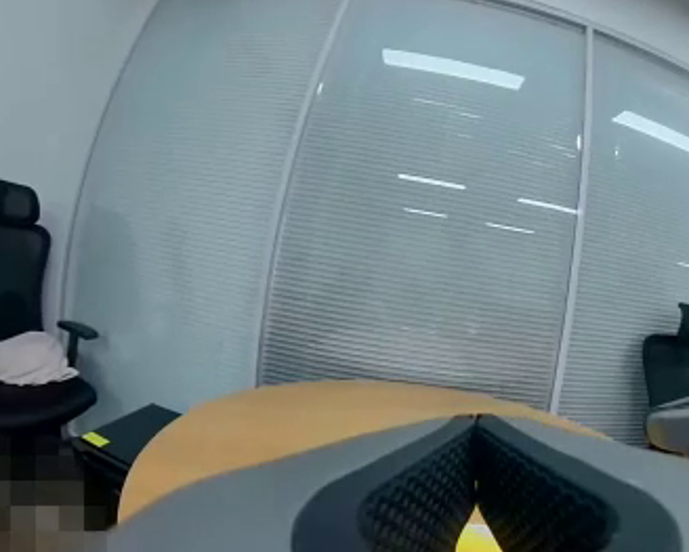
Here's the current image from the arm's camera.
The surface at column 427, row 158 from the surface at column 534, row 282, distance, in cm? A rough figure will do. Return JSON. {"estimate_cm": 59}
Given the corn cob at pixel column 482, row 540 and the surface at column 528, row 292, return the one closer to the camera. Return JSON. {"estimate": "corn cob at pixel column 482, row 540"}
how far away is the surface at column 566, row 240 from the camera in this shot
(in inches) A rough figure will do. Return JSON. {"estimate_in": 37}
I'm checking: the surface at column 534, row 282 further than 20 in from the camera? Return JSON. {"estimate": true}
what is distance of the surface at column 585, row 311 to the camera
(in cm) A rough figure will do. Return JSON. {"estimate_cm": 91}
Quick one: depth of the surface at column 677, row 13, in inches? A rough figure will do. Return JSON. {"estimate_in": 30}
